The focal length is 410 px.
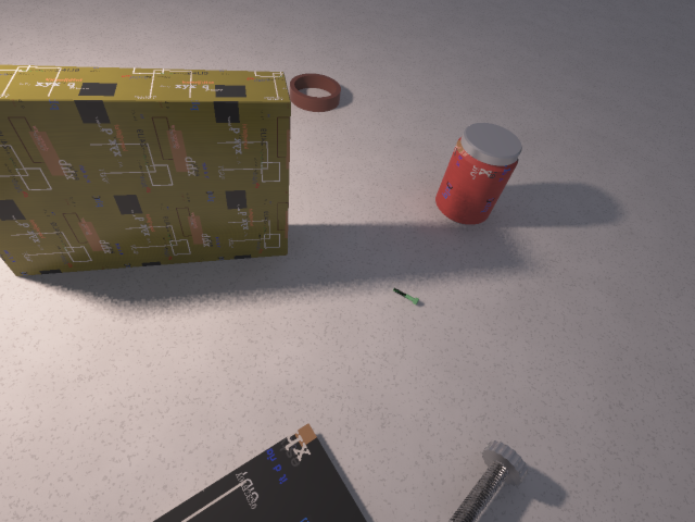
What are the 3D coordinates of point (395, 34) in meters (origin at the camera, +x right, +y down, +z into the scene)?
(0.118, -0.553, 0.990)

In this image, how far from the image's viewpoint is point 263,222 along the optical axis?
0.455m

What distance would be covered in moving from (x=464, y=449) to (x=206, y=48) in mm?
847

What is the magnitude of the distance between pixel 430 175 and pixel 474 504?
46.3 cm

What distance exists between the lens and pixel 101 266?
1.497 feet

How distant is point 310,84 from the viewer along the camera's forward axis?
77.0 centimetres

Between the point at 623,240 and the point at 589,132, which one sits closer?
the point at 623,240

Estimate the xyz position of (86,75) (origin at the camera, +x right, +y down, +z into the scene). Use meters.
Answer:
(-0.216, -0.153, 0.335)

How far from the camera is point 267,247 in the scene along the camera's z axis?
1.604 ft

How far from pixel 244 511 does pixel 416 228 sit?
0.390 meters

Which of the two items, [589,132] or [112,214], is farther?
[589,132]

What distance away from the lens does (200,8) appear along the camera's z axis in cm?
94.0

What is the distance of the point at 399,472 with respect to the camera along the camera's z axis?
0.366 m

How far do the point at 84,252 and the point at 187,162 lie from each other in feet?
0.551

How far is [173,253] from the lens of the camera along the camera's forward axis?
1.522 feet

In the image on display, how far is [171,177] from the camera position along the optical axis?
1.260ft

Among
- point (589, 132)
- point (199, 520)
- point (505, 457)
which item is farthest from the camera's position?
point (589, 132)

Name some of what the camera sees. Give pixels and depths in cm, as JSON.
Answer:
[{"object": "jar", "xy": [478, 173], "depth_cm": 51.4}, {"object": "box", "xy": [141, 166], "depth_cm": 36.9}, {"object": "bolt", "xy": [497, 472], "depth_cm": 35.2}]
